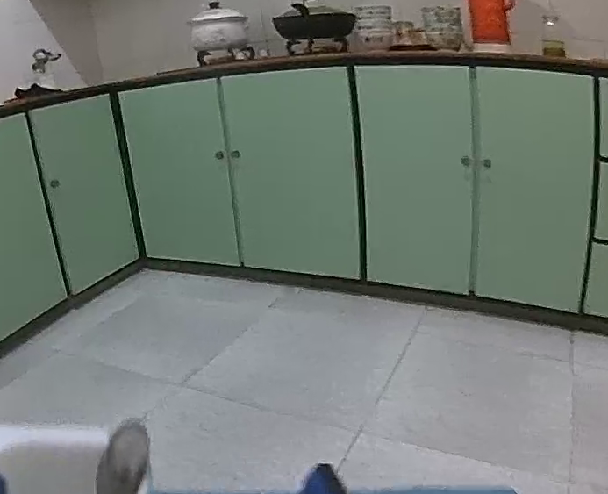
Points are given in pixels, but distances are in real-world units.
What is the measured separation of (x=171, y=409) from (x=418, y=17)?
1.669m

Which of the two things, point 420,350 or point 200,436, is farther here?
point 420,350

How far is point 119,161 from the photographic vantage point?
2.010 metres

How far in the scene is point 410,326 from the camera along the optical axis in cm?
160.9

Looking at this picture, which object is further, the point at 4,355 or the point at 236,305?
the point at 236,305

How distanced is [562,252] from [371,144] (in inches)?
26.02

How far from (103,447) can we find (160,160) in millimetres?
1889

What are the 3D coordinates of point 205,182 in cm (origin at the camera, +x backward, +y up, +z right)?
(-193.4, 23.5, -35.0)

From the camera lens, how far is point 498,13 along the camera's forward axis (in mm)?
1411

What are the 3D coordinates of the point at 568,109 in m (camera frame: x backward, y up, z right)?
(-1.352, 0.400, 0.759)

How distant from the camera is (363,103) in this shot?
1.603 meters

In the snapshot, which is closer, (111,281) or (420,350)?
(420,350)

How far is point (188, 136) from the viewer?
1.888m

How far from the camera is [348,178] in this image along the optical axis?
1.712m

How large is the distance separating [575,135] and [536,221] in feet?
0.923

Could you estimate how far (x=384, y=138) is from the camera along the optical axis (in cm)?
161.3

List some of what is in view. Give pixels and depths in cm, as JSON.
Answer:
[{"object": "metal spoon", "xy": [125, 465], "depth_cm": 17.0}]

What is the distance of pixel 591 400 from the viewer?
47.67 inches
